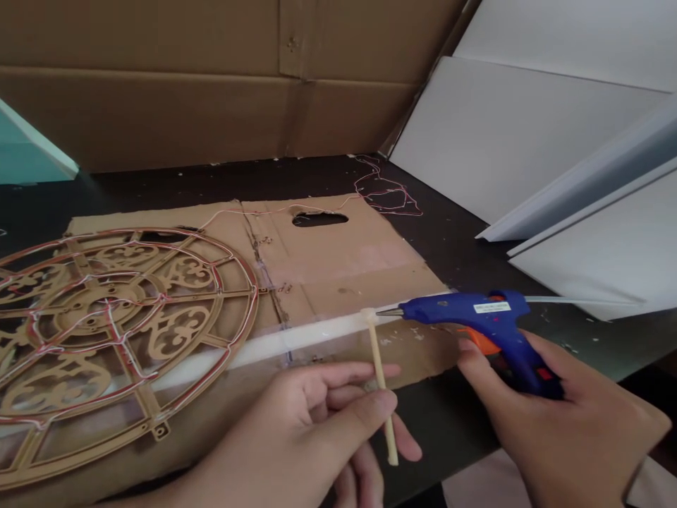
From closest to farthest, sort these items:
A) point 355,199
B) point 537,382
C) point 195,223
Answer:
point 537,382, point 195,223, point 355,199

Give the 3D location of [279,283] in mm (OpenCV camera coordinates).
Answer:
(-64, 42, 237)

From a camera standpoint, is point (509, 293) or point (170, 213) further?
point (170, 213)

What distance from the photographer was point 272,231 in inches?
11.62

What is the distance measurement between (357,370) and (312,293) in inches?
3.95

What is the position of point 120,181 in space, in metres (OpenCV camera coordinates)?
(-0.362, -0.161, 0.334)

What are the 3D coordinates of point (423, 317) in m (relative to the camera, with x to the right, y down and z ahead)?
(0.071, 0.072, 0.200)

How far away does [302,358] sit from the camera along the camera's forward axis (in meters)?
0.185

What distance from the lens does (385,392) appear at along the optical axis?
0.489 feet

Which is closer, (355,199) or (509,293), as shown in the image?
(509,293)

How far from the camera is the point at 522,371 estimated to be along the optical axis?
19.5 cm

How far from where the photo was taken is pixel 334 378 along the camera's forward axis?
0.505 ft

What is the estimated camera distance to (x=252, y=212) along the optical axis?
0.313 m

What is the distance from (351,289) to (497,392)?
0.151 metres

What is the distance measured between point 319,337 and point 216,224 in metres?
0.222

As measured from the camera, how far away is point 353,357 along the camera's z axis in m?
0.199

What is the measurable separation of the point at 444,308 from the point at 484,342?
0.050 meters

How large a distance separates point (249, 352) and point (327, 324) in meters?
0.075

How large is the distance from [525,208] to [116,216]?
54.0cm

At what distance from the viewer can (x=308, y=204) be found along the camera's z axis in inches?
14.03

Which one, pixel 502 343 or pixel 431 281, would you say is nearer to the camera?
pixel 502 343

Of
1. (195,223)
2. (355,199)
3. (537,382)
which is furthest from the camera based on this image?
(355,199)

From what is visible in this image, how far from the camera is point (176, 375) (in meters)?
0.159
